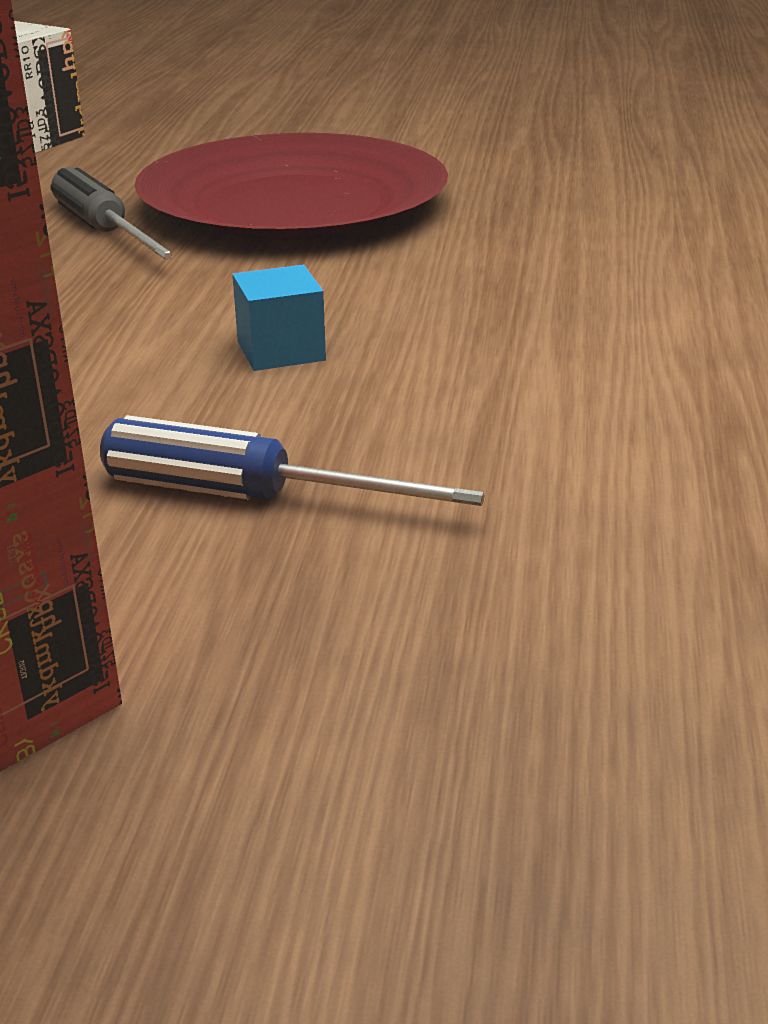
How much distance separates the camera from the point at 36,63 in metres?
0.785

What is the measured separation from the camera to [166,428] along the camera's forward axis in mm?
442

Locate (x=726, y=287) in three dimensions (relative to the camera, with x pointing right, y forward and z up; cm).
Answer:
(16.5, 60.4, 10.8)

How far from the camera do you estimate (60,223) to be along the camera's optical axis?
692 mm

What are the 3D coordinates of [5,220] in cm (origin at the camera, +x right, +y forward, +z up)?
(-8.1, 26.9, 6.3)

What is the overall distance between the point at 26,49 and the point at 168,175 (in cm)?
14.9

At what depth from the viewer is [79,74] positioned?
3.241 ft

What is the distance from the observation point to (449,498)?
16.56 inches

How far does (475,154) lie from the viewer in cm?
79.5

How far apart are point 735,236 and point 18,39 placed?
451mm

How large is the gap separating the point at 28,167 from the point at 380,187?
0.474 meters

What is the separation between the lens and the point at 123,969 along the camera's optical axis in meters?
0.276

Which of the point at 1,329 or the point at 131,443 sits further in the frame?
the point at 131,443

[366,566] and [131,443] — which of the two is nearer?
[366,566]

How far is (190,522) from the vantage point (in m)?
0.431

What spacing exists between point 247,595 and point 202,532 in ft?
0.135

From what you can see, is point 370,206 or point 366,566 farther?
point 370,206
